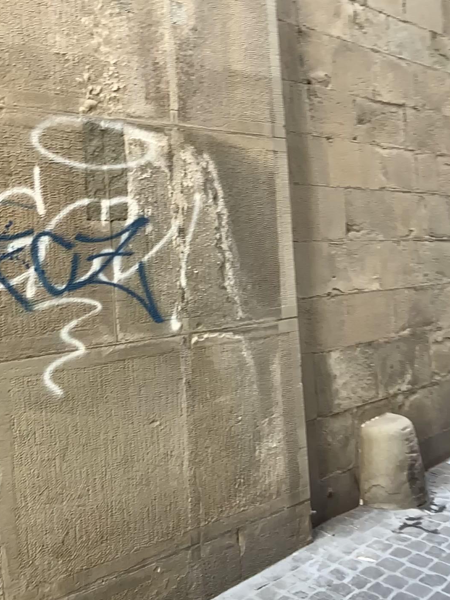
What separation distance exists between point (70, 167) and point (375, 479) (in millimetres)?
2397

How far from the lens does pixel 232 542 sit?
10.2ft

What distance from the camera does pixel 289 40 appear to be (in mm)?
3524

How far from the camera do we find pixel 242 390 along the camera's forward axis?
3156 millimetres

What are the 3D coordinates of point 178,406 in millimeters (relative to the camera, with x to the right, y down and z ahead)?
(-197, 448, 2917)

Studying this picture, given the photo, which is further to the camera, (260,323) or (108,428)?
(260,323)

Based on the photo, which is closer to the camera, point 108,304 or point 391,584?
point 108,304

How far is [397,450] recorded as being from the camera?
12.4 feet

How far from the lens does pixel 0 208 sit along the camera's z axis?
2396mm

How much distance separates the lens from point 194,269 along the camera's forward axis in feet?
9.69

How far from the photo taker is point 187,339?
2.94 metres

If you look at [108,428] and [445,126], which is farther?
[445,126]

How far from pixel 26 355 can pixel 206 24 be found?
1.65 m

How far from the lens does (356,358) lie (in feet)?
12.8

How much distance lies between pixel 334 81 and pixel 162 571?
8.77 ft

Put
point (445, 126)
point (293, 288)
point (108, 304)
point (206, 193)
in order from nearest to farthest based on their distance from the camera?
point (108, 304) < point (206, 193) < point (293, 288) < point (445, 126)

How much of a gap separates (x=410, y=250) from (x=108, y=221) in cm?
232

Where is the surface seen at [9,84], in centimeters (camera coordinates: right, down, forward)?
(-77, -77, 241)

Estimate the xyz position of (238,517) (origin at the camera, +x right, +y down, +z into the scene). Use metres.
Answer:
(0.06, 0.98, 3.15)

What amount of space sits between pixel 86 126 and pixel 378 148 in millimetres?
2111

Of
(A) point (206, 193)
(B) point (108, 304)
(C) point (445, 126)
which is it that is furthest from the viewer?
(C) point (445, 126)

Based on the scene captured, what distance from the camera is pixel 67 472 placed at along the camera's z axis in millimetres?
2591

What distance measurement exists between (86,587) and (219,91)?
213 cm
